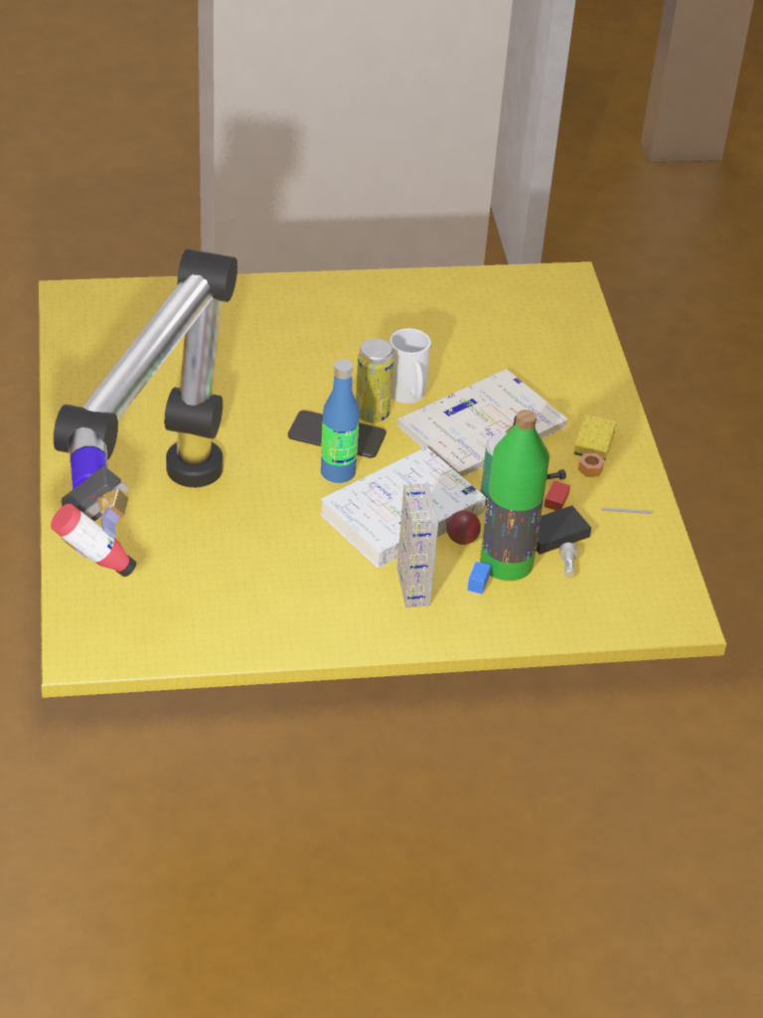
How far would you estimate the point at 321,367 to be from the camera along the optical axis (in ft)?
11.55

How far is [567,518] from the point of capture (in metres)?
3.23

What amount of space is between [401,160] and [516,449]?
1.57 m

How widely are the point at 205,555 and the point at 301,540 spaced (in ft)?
0.53

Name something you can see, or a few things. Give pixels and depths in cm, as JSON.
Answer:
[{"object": "book", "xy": [381, 503], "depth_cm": 321.4}, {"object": "bottle", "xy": [515, 500], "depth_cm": 302.8}]

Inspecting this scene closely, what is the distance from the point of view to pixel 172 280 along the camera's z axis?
368.7cm

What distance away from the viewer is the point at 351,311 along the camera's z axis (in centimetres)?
364.7

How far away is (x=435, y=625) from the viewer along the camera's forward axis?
3066 mm

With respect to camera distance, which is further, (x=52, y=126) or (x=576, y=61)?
(x=576, y=61)

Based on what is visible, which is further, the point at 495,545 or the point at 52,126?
the point at 52,126

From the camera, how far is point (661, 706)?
4.11m

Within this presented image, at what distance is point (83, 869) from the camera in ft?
12.23

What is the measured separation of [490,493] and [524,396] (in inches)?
17.65

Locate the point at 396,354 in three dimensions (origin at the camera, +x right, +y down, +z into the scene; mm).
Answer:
(27, -268, 3396)

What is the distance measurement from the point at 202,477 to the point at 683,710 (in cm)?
134.9

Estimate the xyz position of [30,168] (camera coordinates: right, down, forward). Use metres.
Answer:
(-0.980, -0.949, 5.453)

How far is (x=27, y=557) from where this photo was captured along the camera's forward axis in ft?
14.21

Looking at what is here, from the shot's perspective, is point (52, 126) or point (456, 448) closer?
point (456, 448)
